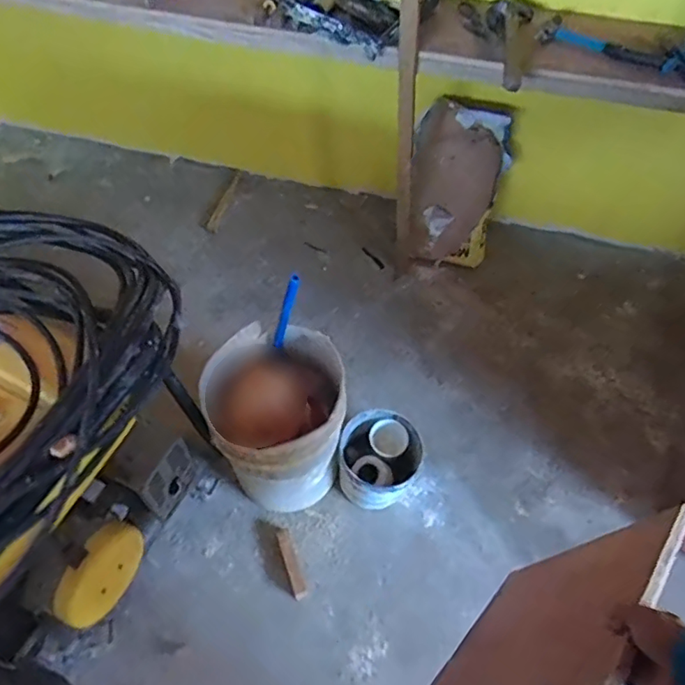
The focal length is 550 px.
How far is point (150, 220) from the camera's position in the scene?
85.87 inches

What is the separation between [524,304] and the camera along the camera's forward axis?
1812mm

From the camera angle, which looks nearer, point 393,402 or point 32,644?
point 32,644

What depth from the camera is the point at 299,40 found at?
132.7cm

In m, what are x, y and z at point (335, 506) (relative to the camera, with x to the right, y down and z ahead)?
(-0.017, 0.419, 1.406)

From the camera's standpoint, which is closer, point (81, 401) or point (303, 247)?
point (81, 401)

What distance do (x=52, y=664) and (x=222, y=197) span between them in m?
1.484

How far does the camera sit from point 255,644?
4.090 feet

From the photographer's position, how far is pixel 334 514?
54.96 inches

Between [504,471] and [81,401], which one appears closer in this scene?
[81,401]

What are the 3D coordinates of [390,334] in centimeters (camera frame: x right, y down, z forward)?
(15.2, -2.5, 174.3)

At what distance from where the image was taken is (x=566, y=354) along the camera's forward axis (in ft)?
5.670

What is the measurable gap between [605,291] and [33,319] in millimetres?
1763

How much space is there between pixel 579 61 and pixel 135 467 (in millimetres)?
1313

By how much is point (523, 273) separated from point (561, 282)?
5.57 inches

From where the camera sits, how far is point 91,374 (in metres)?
0.784

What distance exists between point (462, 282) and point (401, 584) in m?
0.987

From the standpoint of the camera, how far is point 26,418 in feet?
2.791

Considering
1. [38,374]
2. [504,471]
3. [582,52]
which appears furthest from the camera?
[504,471]

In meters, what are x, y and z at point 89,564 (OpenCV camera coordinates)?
(-0.461, 0.405, 1.001)

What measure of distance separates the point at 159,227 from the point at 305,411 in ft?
4.327

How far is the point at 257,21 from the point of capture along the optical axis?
1.353 meters

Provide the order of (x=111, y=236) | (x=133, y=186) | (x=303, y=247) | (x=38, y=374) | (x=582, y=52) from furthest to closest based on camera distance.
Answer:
(x=133, y=186), (x=303, y=247), (x=582, y=52), (x=111, y=236), (x=38, y=374)
